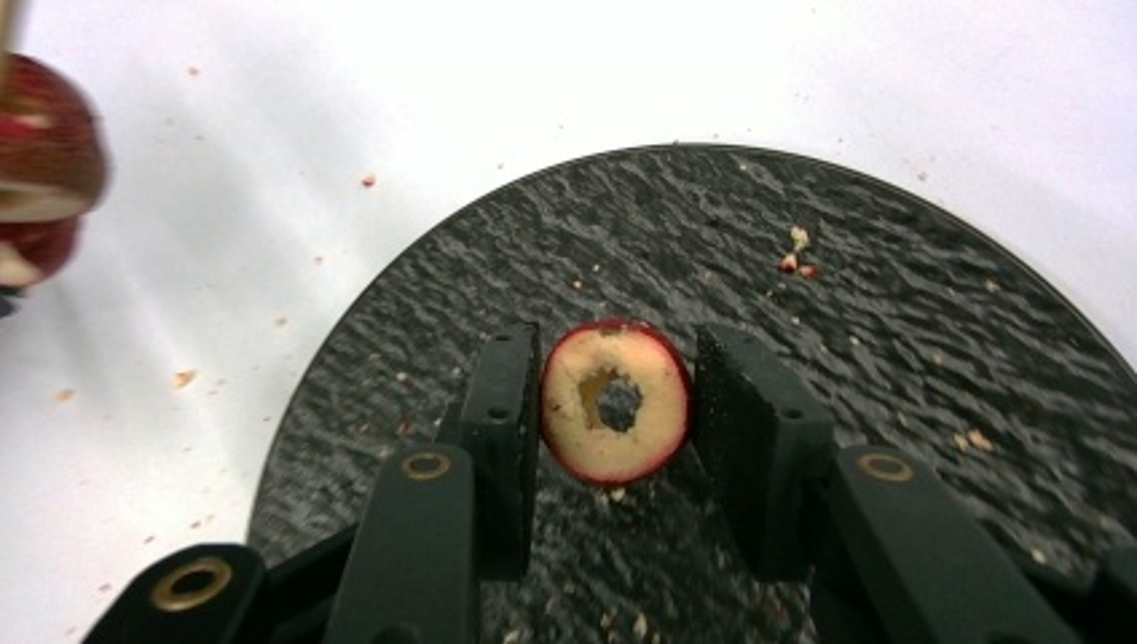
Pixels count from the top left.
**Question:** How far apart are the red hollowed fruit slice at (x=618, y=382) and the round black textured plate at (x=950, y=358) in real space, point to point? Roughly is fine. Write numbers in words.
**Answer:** nine centimetres

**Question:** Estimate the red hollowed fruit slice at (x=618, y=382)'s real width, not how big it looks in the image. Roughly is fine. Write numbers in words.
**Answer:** two centimetres

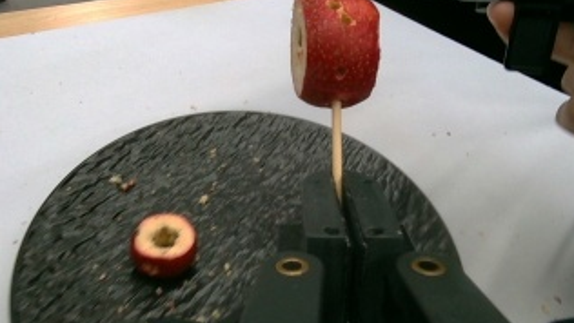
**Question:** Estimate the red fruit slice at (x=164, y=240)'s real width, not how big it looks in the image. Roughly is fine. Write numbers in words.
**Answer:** three centimetres

